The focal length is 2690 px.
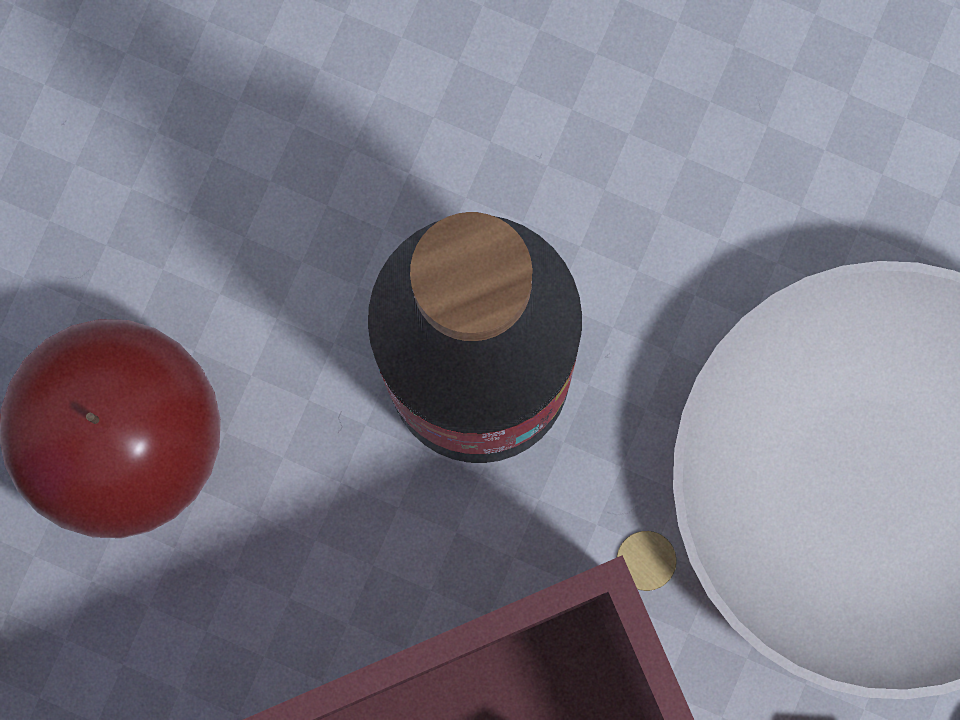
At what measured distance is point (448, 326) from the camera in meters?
0.657

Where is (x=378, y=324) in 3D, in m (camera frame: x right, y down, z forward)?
(-0.028, -0.010, 0.742)

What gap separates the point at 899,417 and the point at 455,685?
17.0 centimetres

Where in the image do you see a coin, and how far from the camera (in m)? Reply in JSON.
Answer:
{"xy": [648, 559], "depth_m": 0.879}

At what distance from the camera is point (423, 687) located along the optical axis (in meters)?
0.874

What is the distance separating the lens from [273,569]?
2.892 feet

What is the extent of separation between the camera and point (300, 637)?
0.879 m

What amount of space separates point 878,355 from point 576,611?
12.9cm

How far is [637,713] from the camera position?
87.2 cm

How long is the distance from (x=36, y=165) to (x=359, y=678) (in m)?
0.237

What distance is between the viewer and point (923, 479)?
87.9cm

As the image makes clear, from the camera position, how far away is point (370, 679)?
2.487 ft

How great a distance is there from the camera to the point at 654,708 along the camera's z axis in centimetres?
78.4

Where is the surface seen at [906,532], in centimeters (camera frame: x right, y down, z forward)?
(13.9, 5.6, 87.7)

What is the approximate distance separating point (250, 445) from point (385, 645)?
0.260 feet
